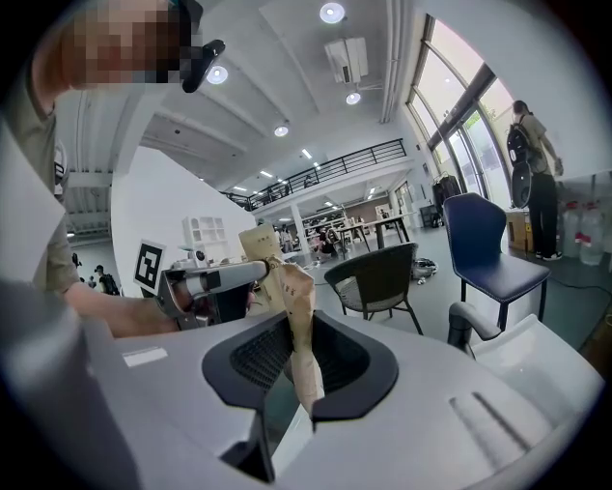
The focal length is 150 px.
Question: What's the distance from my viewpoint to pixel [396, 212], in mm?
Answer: 5575 millimeters

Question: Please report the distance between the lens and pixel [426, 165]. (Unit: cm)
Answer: 336.2 centimeters

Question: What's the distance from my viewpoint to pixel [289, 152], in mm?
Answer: 5118 millimeters

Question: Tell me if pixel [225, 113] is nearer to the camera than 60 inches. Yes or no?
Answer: No

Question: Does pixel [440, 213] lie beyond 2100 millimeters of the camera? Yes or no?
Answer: Yes

